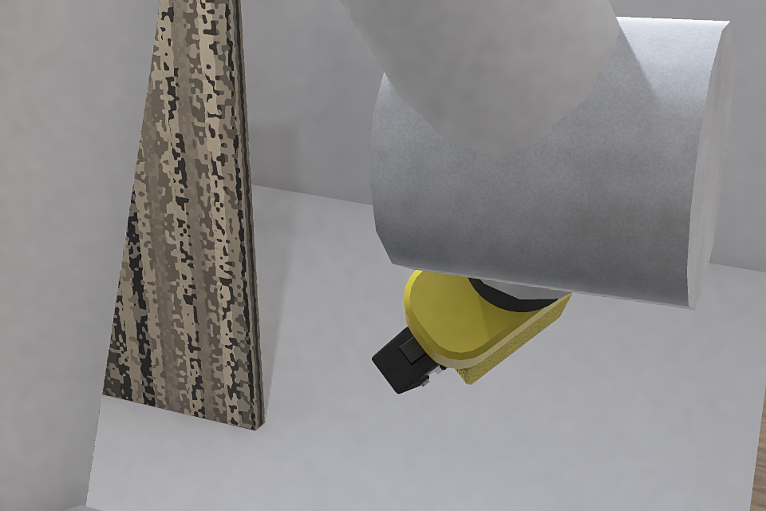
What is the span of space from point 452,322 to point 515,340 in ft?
0.427

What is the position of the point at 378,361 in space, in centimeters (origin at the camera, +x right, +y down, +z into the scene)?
(-0.2, 5.0, 49.1)

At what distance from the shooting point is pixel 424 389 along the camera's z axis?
8.674 ft

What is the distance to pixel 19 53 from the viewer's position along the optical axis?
0.172 m

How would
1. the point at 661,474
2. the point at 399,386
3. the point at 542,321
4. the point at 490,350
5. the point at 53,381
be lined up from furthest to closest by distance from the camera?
the point at 661,474 → the point at 542,321 → the point at 399,386 → the point at 490,350 → the point at 53,381

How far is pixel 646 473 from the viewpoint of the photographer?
2.259m

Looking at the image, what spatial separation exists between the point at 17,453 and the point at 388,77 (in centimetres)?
15.2

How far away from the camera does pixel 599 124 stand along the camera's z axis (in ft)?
0.881

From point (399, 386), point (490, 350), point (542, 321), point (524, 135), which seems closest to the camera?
point (524, 135)

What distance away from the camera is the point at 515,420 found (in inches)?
97.88

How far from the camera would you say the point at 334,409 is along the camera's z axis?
2546 mm

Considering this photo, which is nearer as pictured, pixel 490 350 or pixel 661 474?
pixel 490 350

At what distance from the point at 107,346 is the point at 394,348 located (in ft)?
0.970

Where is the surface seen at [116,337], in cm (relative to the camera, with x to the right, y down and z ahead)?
(-65.9, 20.2, 254.6)

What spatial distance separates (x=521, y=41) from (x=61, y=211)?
0.426ft

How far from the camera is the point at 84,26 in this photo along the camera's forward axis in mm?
179

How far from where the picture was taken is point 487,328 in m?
0.440

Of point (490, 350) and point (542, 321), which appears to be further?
point (542, 321)

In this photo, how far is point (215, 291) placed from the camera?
236.5cm

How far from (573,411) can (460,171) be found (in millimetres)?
2319

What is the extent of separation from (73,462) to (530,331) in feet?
1.348

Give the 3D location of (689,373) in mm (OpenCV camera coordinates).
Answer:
(806, 310, 2711)

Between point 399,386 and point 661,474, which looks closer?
point 399,386
